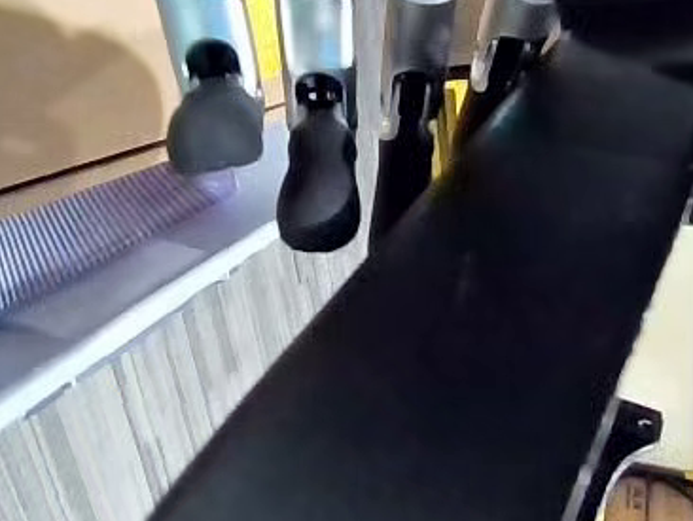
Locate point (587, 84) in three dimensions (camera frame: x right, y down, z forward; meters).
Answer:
(0.047, -0.034, 0.112)

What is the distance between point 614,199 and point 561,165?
0.012 m

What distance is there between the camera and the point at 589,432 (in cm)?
7.8

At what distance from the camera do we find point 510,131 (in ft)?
0.366

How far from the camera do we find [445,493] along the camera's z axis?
0.077 meters

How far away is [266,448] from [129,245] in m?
0.330

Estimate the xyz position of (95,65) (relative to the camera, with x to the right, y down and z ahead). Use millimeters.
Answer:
(-120, -94, 282)

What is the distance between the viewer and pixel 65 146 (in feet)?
0.898

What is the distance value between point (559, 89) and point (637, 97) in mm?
14

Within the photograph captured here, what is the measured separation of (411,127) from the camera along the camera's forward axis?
0.444 feet

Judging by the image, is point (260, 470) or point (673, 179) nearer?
point (260, 470)

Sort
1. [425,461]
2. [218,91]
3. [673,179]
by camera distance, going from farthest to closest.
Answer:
[218,91] > [673,179] > [425,461]

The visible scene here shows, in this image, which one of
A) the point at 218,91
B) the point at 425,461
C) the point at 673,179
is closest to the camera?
the point at 425,461

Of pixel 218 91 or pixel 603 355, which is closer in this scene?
pixel 603 355

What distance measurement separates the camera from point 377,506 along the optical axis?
0.257 feet

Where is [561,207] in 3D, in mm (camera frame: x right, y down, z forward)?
(38, -9, 103)

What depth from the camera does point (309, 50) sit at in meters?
0.127

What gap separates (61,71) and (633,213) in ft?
0.844

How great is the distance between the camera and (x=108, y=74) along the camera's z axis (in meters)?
0.288

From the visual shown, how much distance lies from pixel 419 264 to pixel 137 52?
256 mm

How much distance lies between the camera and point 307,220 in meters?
0.128
